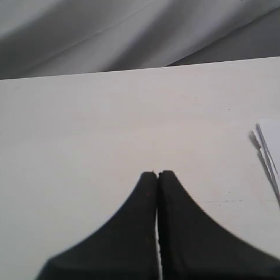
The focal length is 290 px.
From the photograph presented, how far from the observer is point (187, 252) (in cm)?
6.1

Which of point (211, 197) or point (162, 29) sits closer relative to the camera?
point (211, 197)

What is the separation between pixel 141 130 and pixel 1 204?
0.708 ft

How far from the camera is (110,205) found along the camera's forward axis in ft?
1.137

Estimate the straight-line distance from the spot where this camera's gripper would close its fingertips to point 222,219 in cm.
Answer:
21.2

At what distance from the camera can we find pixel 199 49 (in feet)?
2.804

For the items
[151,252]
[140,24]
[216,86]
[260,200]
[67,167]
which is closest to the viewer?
[151,252]

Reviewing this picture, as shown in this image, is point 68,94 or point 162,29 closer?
point 68,94

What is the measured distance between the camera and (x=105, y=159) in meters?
0.415

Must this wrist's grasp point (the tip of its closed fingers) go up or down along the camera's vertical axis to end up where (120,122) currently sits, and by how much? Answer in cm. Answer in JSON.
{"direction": "up", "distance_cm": 5.7}

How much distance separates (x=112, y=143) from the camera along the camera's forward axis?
44.3cm

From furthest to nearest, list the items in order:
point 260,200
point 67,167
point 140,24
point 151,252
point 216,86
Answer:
point 140,24 → point 216,86 → point 67,167 → point 260,200 → point 151,252

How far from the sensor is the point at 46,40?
0.840 m

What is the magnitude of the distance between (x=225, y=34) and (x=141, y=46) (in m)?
0.252

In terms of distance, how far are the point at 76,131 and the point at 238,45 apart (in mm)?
617

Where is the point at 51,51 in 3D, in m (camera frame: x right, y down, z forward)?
(-0.261, -0.262, 0.859)

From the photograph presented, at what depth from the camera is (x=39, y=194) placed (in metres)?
0.378

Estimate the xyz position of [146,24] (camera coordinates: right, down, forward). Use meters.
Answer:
(0.019, -0.326, 0.801)

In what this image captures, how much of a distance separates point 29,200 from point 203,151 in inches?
9.27

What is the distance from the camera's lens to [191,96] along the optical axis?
0.529m

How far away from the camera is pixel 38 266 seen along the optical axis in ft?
0.977

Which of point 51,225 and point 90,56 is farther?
point 90,56

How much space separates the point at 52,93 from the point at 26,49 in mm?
328

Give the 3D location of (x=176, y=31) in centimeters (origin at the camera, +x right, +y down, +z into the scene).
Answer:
(10.5, -31.3, 81.6)

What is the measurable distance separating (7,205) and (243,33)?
77.3 cm

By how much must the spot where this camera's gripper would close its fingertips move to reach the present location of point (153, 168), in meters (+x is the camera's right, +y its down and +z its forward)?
(0.010, 0.012, 0.266)

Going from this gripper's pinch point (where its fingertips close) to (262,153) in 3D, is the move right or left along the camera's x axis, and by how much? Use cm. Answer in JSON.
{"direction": "right", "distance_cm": 15.3}
